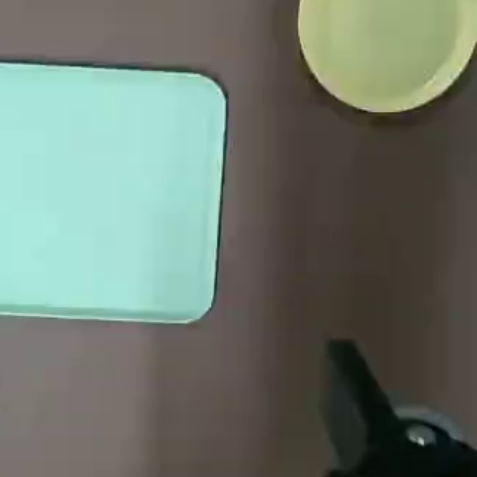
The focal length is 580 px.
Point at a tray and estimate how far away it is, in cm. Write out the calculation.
Location: (40, 188)
Opposite edges: (28, 315), (41, 64)
Apparent size = √((41 − 28)² + (315 − 64)²) = 251 px
Real size ≈ 27.1 cm
Depth = focal length × real size ÷ apparent size = 580 × 27.1 ÷ 251 = 62.6 cm
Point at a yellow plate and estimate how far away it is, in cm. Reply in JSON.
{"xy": [387, 18], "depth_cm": 59.0}
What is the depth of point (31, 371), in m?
0.634
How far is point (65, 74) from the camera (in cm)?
59.2
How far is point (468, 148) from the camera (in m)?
0.614
